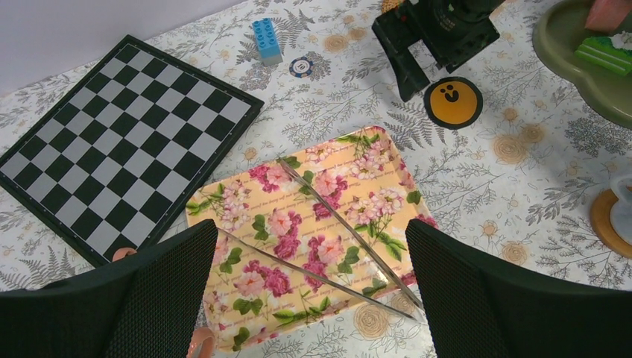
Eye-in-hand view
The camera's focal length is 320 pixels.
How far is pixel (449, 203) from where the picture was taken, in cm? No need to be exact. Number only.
41
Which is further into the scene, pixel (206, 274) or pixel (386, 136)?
pixel (386, 136)
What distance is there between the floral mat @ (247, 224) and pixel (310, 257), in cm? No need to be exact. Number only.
10
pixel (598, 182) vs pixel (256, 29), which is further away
pixel (256, 29)
